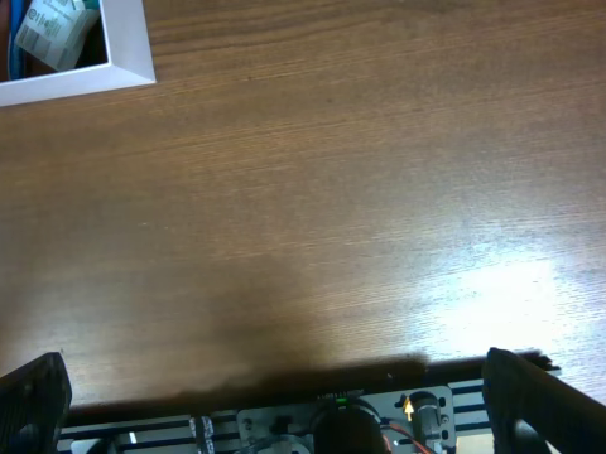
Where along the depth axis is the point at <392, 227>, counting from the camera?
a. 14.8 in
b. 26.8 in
a.
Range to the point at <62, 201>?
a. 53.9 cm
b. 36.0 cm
b.
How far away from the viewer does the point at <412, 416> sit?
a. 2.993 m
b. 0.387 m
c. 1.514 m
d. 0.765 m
b.
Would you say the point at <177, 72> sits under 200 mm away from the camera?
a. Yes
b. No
b.
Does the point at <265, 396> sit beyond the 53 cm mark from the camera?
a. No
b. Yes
a.
